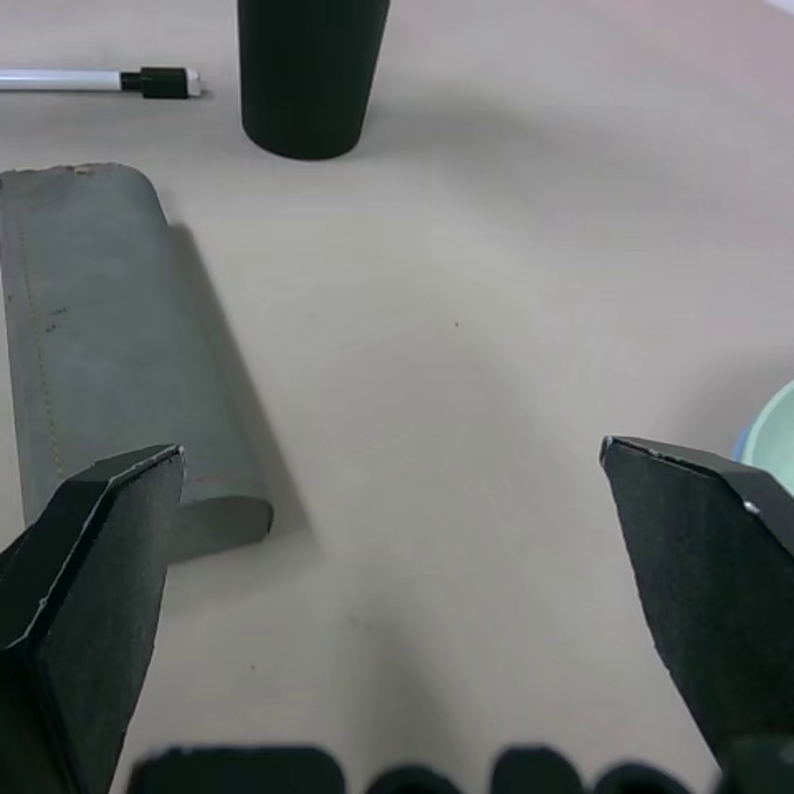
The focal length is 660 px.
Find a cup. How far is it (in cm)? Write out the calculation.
Position in the image: (311, 75)
Endpoints: (240, 80), (373, 80)
Span in pixels = 373 − 240 = 133 px
Real span ≈ 5.8 cm
Distance from the camera = focal length × real span / span in pixels = 660 × 5.8 / 133 = 28.8 cm
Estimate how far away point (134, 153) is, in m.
0.293
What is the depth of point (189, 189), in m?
0.279
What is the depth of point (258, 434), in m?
0.200
